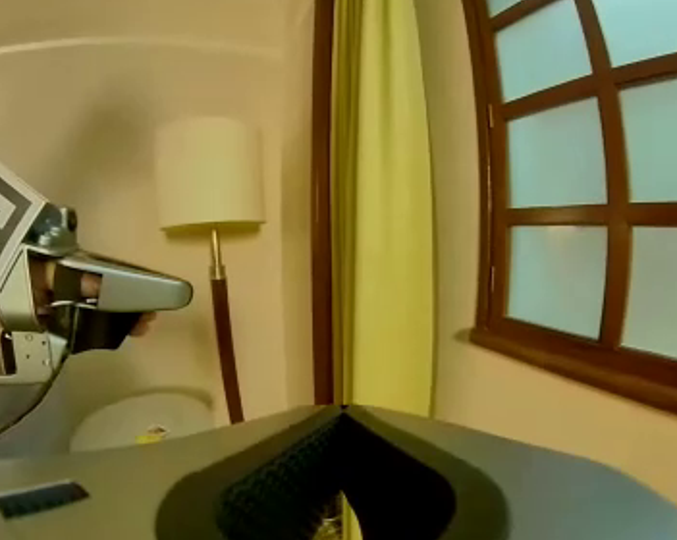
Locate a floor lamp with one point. (209, 172)
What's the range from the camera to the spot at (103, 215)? 109.4 centimetres
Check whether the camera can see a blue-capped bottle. no
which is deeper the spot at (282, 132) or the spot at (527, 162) the spot at (282, 132)
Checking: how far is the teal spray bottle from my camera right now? not in this picture
